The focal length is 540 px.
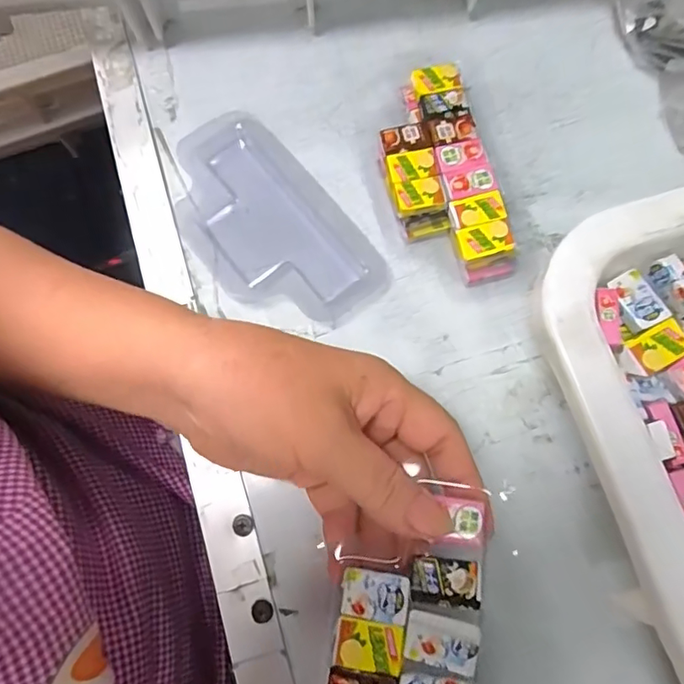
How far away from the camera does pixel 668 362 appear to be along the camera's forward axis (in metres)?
0.23

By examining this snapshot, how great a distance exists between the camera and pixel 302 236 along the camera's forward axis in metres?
0.30

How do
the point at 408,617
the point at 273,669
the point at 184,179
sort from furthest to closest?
the point at 184,179, the point at 273,669, the point at 408,617

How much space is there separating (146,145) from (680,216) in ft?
0.92

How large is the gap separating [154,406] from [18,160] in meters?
0.57

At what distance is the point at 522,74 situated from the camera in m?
0.33

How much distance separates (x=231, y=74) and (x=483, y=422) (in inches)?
10.07

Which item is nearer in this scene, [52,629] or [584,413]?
[52,629]

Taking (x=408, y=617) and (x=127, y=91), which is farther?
(x=127, y=91)

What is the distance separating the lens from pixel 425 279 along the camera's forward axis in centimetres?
29.5

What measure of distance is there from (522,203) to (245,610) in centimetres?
25.6

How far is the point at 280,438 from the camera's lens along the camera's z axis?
0.632 feet

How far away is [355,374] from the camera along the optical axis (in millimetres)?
208

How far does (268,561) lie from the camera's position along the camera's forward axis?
0.836 ft

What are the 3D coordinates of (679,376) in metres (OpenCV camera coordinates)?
(0.140, 0.014, 0.223)

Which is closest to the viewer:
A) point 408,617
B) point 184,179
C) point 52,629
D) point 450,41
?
point 52,629

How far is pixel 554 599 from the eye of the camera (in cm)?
25.1

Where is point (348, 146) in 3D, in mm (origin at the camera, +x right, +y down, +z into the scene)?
(4, -115, 318)

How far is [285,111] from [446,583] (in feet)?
0.88

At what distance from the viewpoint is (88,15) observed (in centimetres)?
33.7

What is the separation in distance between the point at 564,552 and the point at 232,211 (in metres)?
0.25

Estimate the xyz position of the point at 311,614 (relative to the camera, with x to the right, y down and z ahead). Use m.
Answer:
(-0.014, 0.125, 0.248)

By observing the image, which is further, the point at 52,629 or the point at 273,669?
the point at 273,669
